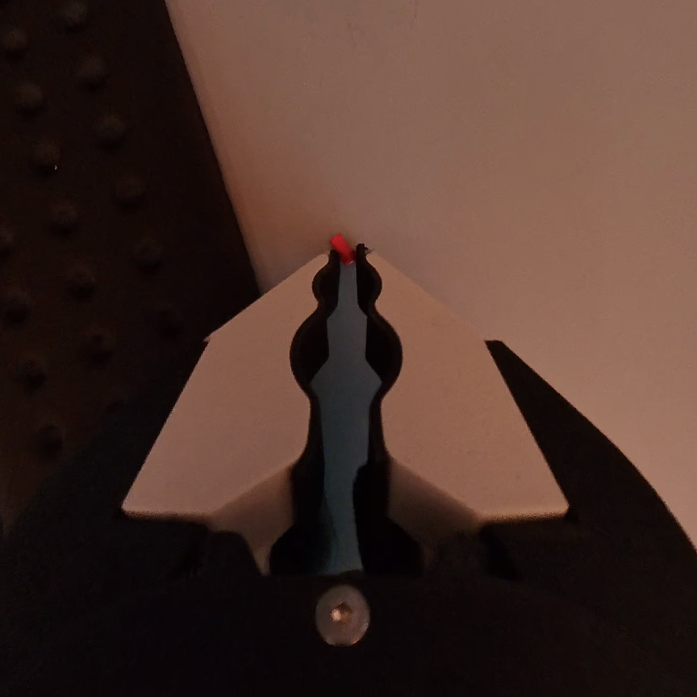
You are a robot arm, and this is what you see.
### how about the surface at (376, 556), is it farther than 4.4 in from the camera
yep

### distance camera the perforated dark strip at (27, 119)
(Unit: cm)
14.7 cm

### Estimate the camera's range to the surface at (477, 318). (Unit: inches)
6.0 in

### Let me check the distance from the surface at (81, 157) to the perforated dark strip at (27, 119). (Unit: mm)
25 mm

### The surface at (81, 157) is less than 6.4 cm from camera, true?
nope

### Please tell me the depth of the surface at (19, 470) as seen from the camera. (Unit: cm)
15.1 cm

